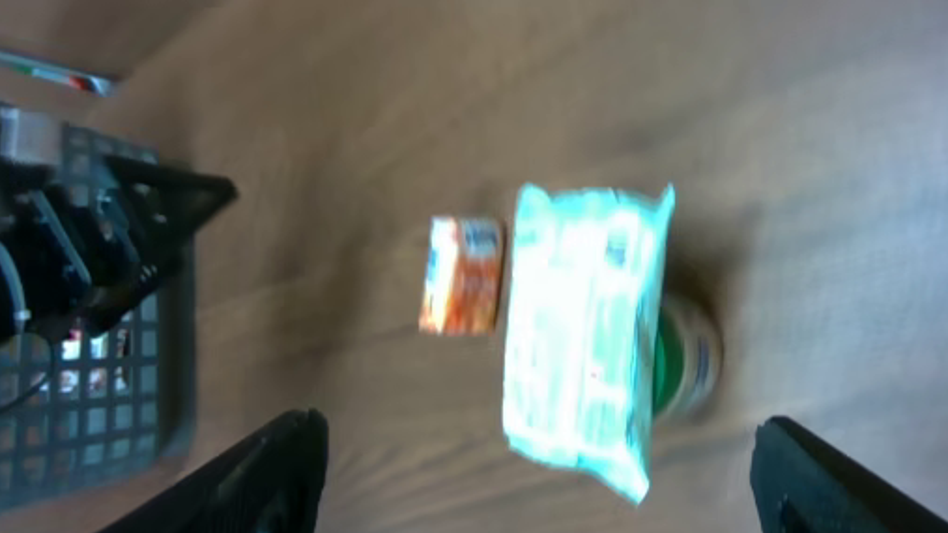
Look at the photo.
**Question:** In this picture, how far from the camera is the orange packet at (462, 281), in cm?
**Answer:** 40.2cm.

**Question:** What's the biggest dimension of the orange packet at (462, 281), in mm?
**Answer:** 77mm.

